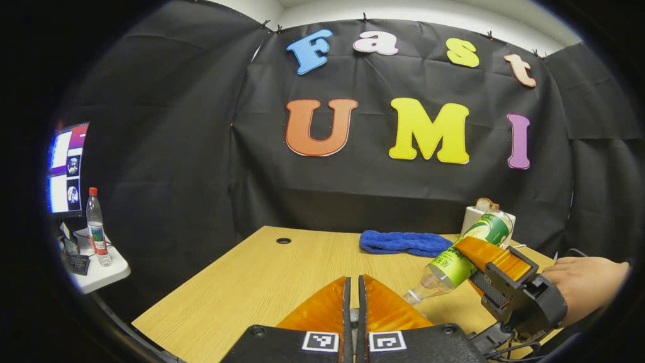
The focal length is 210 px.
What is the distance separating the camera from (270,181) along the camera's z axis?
2.775 feet

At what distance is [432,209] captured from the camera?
0.693 metres

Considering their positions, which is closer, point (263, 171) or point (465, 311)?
point (465, 311)

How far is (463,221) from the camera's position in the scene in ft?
2.180

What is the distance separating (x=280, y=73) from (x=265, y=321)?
1.107 metres

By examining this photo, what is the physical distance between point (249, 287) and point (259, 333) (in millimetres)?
391

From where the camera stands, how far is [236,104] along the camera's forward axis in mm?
882

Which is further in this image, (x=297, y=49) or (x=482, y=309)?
(x=297, y=49)

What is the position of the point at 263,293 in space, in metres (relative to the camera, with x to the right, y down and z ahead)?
(-0.135, 0.265, 0.354)

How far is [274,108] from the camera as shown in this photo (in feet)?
2.868

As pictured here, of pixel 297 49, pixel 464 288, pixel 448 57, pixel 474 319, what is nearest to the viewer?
pixel 474 319

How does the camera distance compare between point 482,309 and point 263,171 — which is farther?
point 263,171

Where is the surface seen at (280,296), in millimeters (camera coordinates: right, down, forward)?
(-97, 267, 350)

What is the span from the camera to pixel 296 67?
881 millimetres

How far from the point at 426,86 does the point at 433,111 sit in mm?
147

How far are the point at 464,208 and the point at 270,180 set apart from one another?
0.825m

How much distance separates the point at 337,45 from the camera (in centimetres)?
84.2

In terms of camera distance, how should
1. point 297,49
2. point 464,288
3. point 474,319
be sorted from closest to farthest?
point 474,319, point 464,288, point 297,49

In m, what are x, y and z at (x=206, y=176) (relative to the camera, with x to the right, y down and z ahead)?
(-0.506, -0.035, 0.766)

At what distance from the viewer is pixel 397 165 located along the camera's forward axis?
0.737 m

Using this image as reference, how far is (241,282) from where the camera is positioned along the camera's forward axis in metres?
0.389

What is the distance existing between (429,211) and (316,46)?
3.596ft

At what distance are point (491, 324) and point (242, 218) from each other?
98.7 centimetres
